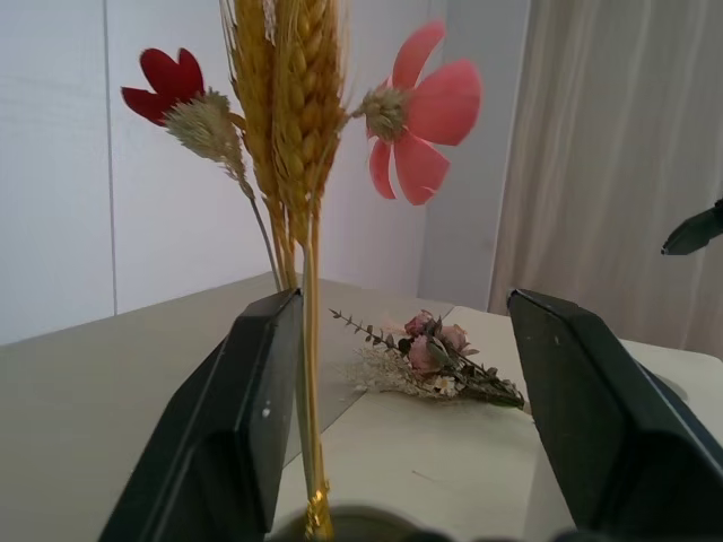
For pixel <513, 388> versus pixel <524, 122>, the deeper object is pixel <524, 122>.
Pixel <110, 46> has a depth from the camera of 54.1 centimetres.
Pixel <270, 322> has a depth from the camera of 8.0 centimetres.
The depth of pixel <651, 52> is 111.3 centimetres.
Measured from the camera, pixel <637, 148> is 117.3 centimetres away.
